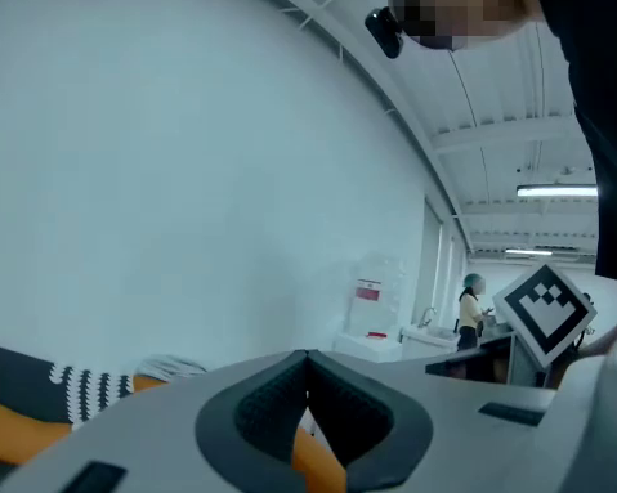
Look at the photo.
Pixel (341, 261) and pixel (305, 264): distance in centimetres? roughly 26.3 centimeters
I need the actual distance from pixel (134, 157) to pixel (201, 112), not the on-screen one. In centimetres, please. roughly 30.3 centimeters
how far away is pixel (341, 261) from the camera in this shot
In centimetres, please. roughly 108.7 centimeters
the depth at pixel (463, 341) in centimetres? roughly 161.1 centimeters
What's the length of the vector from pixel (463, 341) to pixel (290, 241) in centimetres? roughly 213.9 centimeters
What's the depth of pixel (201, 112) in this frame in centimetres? roughly 60.8 centimeters
